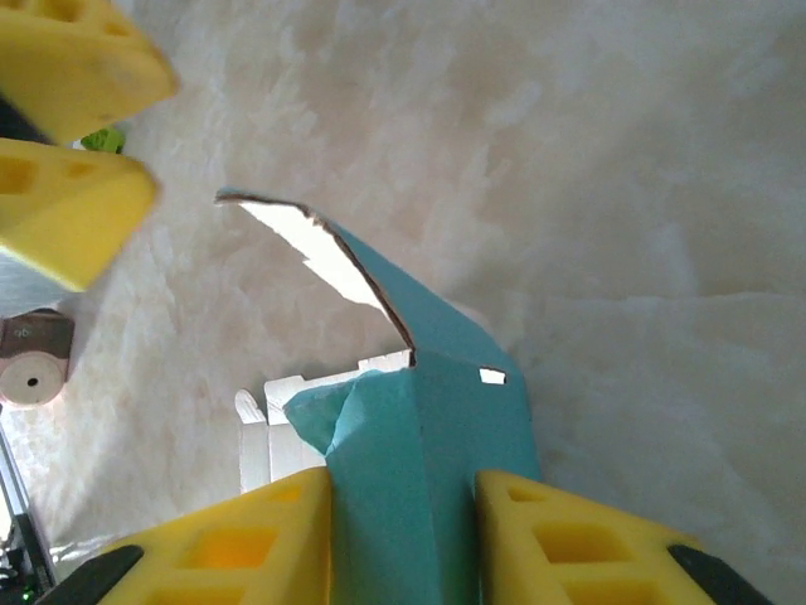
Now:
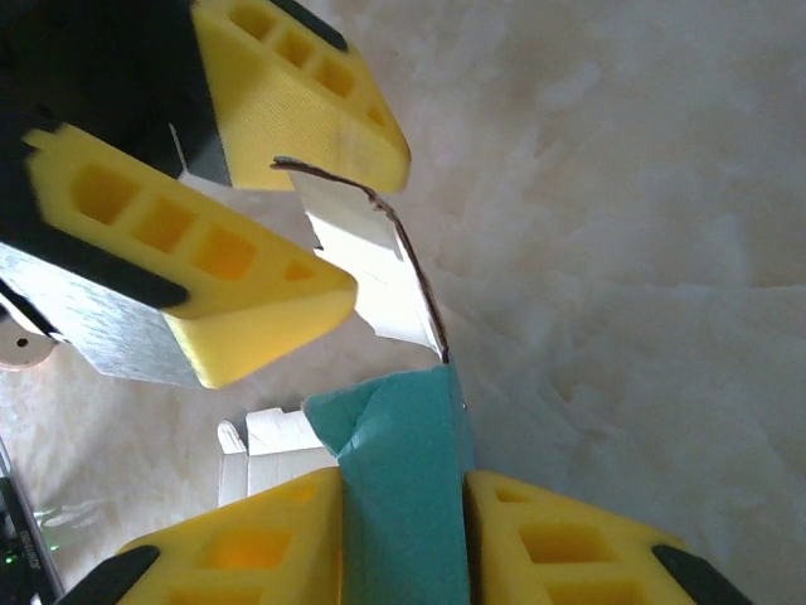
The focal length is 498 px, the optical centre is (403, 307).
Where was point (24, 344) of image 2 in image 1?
[34, 384]
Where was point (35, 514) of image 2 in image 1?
[51, 551]
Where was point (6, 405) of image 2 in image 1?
[24, 442]
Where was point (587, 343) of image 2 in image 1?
[543, 361]
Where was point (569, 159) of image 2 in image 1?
[517, 177]
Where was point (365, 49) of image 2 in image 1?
[325, 82]
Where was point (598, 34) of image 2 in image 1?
[538, 52]
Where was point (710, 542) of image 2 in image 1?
hidden
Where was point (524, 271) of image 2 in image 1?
[480, 291]
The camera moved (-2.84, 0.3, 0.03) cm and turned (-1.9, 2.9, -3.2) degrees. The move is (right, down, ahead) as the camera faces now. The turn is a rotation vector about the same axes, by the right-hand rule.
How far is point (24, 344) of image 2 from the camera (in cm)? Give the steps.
In image 1: (34, 384)
Lens distortion: small
With the camera's turn undone = (34, 384) rotated by (1.9, -2.9, 3.2) degrees = (-8, 348)
Parallax in x = -8 − 24 = -32 px
Pixels from centre = -8 − 403 = -411 px
Depth = (focal length × move right − pixels from centre × move ahead) ÷ parallax = (498 × (-2.84) − (-411) × 0.03) ÷ (-32) = (-1414.32 − (-12.33)) ÷ (-32) = -1401.99 ÷ (-32) = 43.8 cm
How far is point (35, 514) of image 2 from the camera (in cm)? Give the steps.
In image 1: (51, 551)
Lens distortion: small
With the camera's turn undone = (51, 551) rotated by (1.9, -2.9, 3.2) degrees = (4, 519)
Parallax in x = 4 − 35 = -31 px
Pixels from centre = 4 − 403 = -399 px
Depth = (focal length × move right − pixels from centre × move ahead) ÷ parallax = (498 × (-2.84) − (-399) × 0.03) ÷ (-31) = (-1414.32 − (-11.97)) ÷ (-31) = -1402.35 ÷ (-31) = 45.2 cm
